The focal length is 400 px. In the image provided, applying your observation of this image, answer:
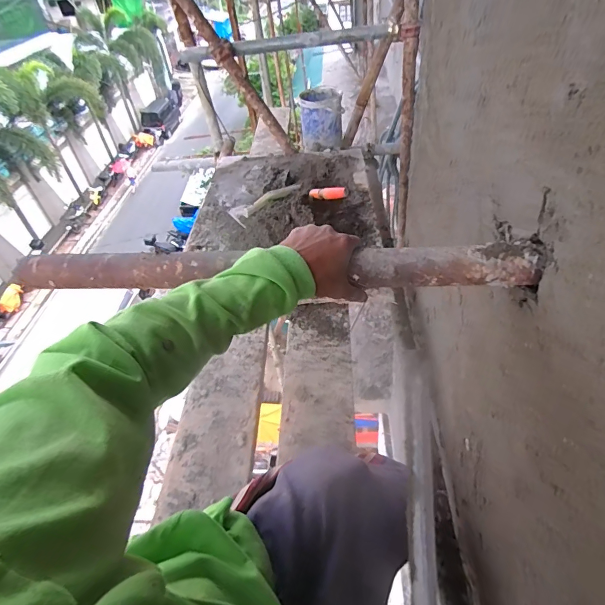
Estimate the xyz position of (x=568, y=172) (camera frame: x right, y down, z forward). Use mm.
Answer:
(239, -117, 350)

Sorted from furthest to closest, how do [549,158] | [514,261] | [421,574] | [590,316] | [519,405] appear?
[519,405] > [514,261] > [549,158] > [590,316] > [421,574]

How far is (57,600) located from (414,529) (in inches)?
8.99

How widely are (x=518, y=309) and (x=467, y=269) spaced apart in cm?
8.4

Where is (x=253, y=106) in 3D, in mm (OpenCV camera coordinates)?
(-186, -755, 1509)

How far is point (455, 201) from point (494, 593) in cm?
64.6

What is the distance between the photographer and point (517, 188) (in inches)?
18.24

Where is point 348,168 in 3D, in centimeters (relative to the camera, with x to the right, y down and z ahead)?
(17.1, -50.2, 146.6)

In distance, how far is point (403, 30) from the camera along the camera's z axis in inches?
51.92

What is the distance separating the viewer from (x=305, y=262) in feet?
1.410

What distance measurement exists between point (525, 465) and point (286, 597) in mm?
317

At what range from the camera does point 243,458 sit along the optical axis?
0.750 meters

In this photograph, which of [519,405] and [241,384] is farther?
[241,384]

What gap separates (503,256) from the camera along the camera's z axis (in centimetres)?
44.9

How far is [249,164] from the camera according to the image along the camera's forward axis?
1.483m

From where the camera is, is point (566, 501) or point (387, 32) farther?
point (387, 32)

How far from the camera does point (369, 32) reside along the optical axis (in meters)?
1.374

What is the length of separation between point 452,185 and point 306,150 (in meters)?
0.994

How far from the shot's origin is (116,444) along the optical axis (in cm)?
25.4

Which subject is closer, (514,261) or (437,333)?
(514,261)

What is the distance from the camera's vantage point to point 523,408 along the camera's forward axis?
48.8cm

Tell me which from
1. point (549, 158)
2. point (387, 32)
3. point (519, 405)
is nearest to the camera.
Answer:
point (549, 158)

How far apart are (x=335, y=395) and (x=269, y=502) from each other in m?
0.316
